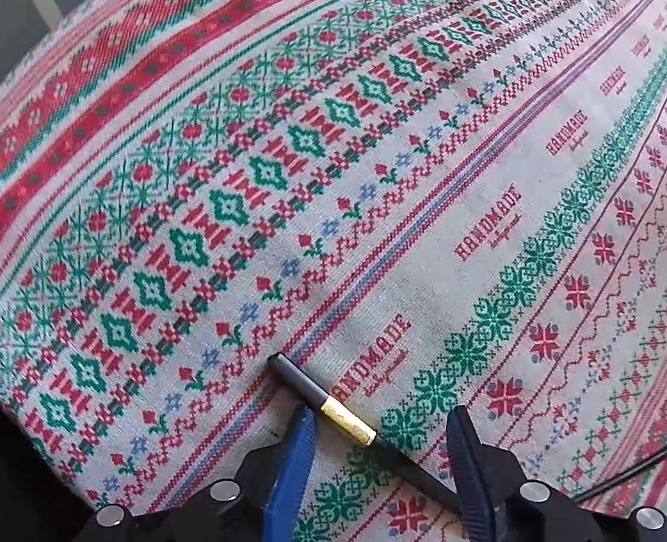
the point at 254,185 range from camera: 14.2 centimetres
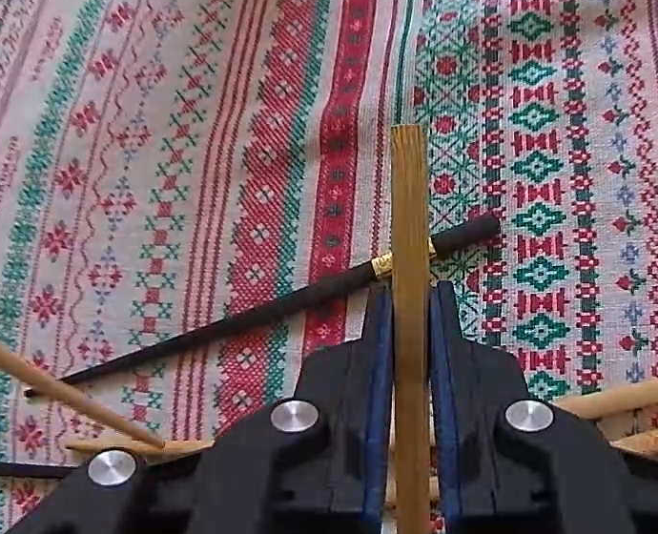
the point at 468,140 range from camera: 18.7 centimetres
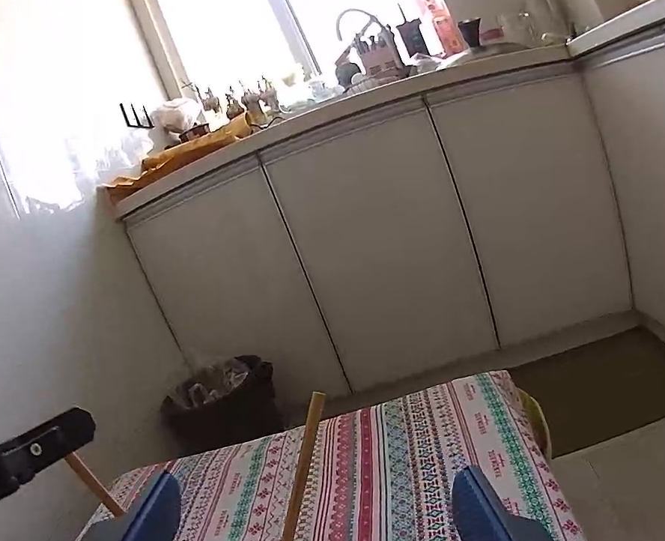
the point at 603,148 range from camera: 94.6 centimetres
